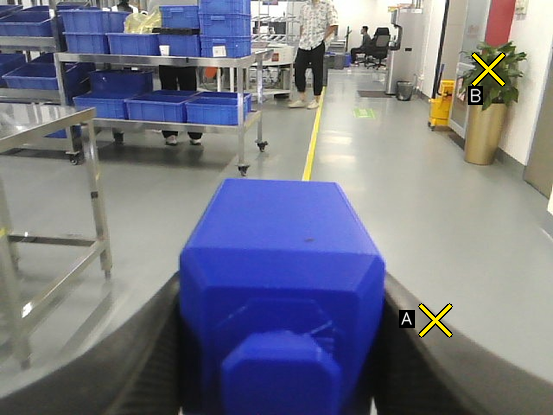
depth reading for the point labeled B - 3.48 metres
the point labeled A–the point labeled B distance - 3.91 metres
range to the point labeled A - 0.09 metres
